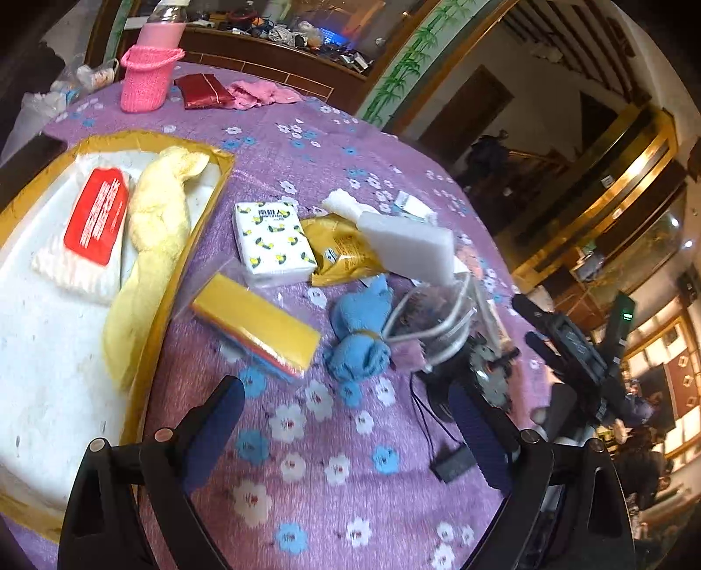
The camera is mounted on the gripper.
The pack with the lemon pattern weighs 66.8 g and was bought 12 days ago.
Q: What is the depth value of the surface at (x=490, y=184)? (Unit: millimeters) Number only.
A: 2717
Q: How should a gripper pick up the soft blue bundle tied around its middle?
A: Grip gently around the tied middle.
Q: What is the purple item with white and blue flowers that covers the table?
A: It is a tablecloth.
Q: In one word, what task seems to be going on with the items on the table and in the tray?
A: Sorting
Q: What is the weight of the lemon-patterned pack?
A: The lemon-patterned pack weighs 66.8 g.
Q: Range to the blue cloth toy at (x=359, y=333)? (Unit: millimeters) Number only.
A: 188
